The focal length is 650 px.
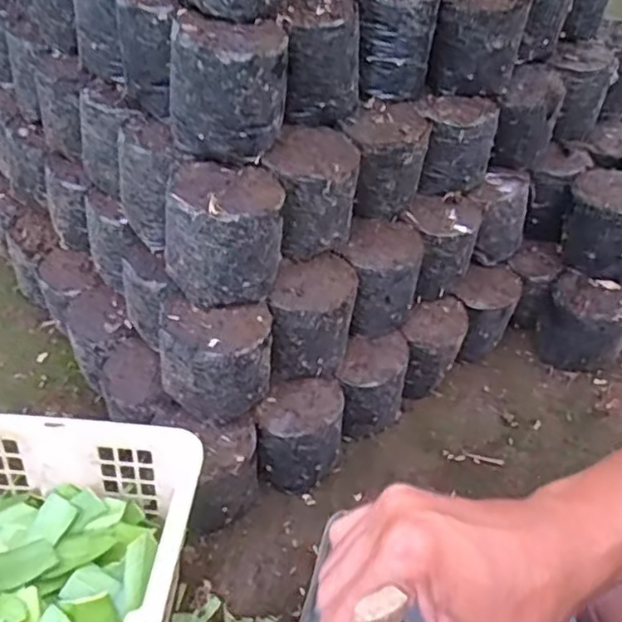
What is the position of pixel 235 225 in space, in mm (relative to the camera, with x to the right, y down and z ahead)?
(-59, -67, 512)

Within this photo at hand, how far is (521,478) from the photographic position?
2.239 ft

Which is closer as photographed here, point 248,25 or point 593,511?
point 593,511

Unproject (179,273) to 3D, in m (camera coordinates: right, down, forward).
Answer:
(-0.111, -0.032, 0.554)

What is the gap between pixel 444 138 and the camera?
66.6 cm

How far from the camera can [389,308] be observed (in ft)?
2.16

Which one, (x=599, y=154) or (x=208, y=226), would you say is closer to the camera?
(x=208, y=226)

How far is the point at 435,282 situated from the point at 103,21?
0.42 meters

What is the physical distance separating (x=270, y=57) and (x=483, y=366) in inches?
17.93

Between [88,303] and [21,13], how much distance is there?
0.36 metres

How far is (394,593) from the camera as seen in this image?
25.1 centimetres

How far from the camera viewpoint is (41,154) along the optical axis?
2.451 feet

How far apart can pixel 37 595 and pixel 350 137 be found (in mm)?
458

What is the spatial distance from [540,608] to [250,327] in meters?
0.35

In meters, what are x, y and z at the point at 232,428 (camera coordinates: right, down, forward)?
(-0.071, 0.106, 0.590)

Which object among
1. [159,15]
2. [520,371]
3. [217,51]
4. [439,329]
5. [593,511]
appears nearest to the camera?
[593,511]

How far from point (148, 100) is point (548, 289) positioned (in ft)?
1.61

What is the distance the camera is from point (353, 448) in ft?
2.28

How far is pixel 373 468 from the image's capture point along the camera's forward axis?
26.63 inches

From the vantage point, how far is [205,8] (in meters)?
0.53

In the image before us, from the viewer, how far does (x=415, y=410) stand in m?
0.74

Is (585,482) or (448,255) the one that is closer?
(585,482)

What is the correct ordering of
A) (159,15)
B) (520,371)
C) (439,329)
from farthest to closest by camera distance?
(520,371) > (439,329) > (159,15)
